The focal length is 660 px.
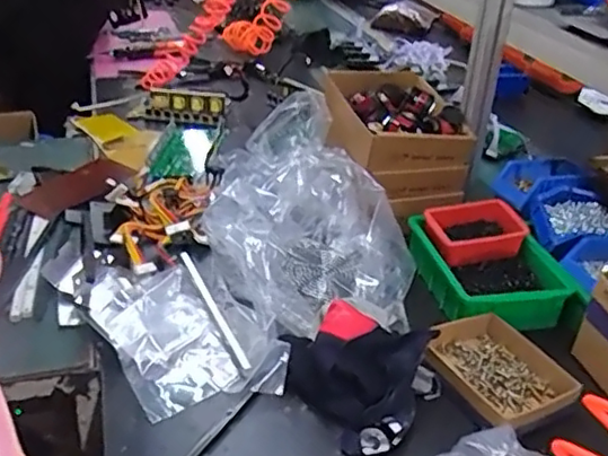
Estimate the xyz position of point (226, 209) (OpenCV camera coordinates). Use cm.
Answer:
(-12.7, -3.0, 108.8)

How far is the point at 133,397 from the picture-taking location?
792mm

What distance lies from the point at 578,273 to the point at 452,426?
1.062 feet

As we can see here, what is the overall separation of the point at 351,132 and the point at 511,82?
0.873 metres

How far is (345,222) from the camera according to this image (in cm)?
107.4

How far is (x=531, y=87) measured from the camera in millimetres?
1773

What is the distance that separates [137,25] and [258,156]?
1225mm

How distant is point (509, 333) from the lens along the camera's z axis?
0.891 metres

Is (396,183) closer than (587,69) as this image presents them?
No

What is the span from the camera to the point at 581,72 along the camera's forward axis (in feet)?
2.898

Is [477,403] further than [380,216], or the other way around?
[380,216]

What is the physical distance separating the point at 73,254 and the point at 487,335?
623mm

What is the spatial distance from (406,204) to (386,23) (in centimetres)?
133.4

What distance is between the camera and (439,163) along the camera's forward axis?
43.66 inches

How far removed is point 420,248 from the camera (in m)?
1.027

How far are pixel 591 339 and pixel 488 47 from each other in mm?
477

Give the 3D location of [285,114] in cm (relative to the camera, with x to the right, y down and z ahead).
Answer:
(-3.2, -20.1, 118.0)

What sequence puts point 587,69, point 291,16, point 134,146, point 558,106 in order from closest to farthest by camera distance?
1. point 587,69
2. point 134,146
3. point 558,106
4. point 291,16

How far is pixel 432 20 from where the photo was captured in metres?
2.232

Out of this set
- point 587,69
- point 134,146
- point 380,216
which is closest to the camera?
point 587,69

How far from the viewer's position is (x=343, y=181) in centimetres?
109.7

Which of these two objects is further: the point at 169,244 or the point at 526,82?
the point at 526,82

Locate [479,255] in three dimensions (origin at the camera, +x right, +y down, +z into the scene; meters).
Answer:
(0.274, 0.043, 1.032)
